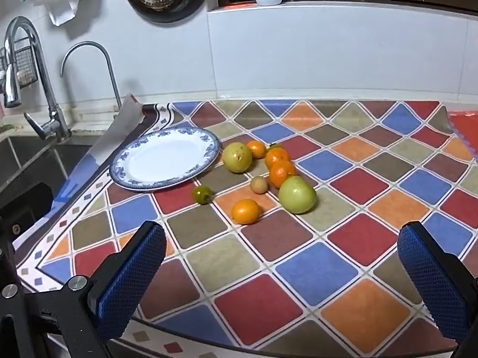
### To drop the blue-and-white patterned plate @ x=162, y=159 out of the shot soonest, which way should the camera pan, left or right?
Right

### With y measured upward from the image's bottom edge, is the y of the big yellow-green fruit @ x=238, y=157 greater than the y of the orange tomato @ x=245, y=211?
Yes

